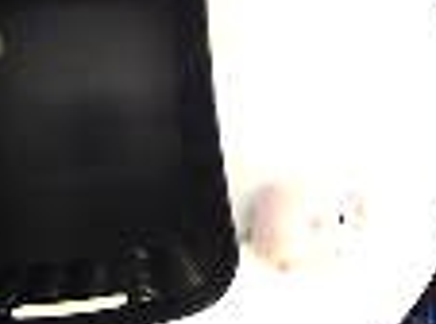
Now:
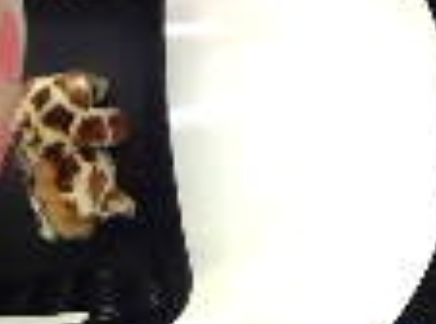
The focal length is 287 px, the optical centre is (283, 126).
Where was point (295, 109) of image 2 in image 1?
[322, 91]
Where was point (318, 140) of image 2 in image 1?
[344, 121]
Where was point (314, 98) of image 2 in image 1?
[340, 79]
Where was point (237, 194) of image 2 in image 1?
[267, 175]
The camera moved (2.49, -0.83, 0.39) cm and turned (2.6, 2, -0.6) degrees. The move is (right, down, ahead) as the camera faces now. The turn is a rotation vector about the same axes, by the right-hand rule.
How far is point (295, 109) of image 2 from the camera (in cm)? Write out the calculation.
Same point in image 1: (322, 91)
Lens distortion: small
Without the rotation = (322, 91) rotated by (-2.6, -2, 0.6) degrees = (312, 105)
Disparity in x = 312 − 295 = 17 px
Pixels from centre = 312 − 283 = 29 px
Depth = (focal length × move right − pixels from centre × move ahead) / disparity = (287 × 2.49 − 29 × 0.39) / 17 = (714.63 − 11.31) / 17 = 703.32 / 17 = 41.4 cm
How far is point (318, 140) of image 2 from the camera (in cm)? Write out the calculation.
Same point in image 1: (344, 121)
Lens distortion: small
Without the rotation = (344, 121) rotated by (-2.6, -2, 0.6) degrees = (334, 135)
Disparity in x = 334 − 318 = 16 px
Pixels from centre = 334 − 283 = 51 px
Depth = (focal length × move right − pixels from centre × move ahead) / disparity = (287 × 2.49 − 51 × 0.39) / 16 = (714.63 − 19.89) / 16 = 694.74 / 16 = 43.4 cm
